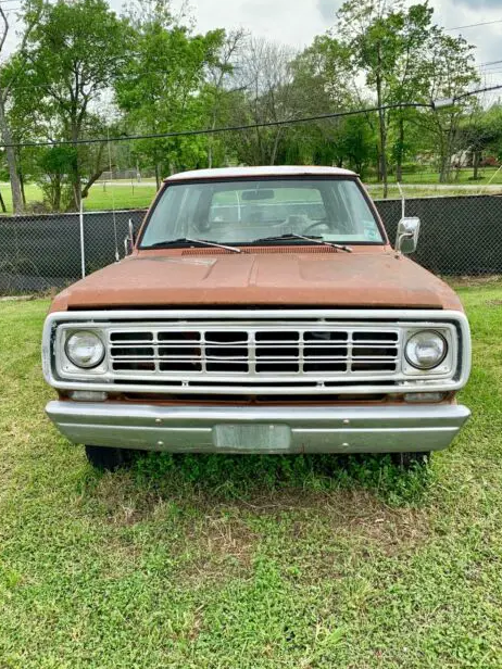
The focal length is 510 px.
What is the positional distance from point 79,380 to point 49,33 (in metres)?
32.8

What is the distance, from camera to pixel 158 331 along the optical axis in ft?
7.46

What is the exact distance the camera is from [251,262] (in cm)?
282

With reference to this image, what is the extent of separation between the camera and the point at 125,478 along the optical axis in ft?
10.0

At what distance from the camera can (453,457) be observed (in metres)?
3.20

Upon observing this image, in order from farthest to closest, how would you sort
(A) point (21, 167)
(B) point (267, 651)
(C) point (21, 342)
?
1. (A) point (21, 167)
2. (C) point (21, 342)
3. (B) point (267, 651)

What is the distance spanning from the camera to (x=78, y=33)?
95.3ft

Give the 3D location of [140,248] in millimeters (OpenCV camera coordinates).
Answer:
(-760, -594, 3536)

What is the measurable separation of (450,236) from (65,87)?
93.4ft

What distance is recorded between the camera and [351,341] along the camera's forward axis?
2.21m

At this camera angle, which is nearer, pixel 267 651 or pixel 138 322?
pixel 267 651

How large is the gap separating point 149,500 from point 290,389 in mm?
1189

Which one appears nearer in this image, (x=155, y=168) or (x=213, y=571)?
(x=213, y=571)

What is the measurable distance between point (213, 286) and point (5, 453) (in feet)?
7.01

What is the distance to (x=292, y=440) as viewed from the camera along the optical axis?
7.55ft

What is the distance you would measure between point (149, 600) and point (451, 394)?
1.60 metres

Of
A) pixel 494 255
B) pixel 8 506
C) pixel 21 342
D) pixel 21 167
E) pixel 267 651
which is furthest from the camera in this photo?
pixel 21 167

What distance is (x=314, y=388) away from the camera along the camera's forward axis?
2262mm

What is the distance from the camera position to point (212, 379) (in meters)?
2.28

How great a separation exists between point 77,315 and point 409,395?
5.06ft

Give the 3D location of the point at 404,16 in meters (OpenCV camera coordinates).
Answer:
(9.21, -19.04, 30.88)

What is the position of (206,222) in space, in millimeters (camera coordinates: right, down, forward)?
(-312, -798, 3646)
